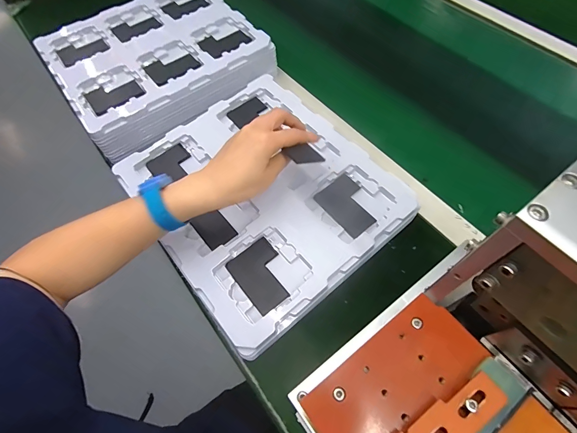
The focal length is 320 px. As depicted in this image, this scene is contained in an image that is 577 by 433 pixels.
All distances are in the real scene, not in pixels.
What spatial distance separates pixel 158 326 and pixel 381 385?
1.433ft

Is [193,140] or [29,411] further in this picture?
[193,140]

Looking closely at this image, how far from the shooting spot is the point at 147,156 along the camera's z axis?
1.500ft

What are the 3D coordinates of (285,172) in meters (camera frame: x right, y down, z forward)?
(-0.004, -0.057, 0.421)

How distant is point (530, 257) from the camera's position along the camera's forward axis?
171 mm

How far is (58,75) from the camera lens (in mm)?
518

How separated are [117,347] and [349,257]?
419mm

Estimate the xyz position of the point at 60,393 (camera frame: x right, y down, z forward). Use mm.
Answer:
(-166, 129, 235)

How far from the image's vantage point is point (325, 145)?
44.8 centimetres

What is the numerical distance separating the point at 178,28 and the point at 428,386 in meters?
0.627

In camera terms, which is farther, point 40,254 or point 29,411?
point 40,254

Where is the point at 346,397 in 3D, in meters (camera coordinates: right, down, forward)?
(0.044, 0.138, 0.243)

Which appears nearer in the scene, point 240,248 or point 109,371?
point 240,248

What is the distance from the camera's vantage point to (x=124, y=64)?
0.521 meters

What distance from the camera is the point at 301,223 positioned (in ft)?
1.302

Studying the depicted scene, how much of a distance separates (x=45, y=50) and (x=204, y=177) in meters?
0.459

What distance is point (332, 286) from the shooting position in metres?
0.370

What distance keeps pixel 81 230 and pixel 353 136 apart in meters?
0.345

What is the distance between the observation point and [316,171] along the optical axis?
1.396 feet

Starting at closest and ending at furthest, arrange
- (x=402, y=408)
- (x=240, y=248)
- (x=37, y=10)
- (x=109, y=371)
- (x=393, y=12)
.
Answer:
(x=402, y=408) < (x=240, y=248) < (x=109, y=371) < (x=37, y=10) < (x=393, y=12)

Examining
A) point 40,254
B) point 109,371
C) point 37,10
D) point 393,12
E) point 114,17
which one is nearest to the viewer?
point 40,254

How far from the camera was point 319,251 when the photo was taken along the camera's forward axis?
14.80 inches

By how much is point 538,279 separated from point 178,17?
646mm
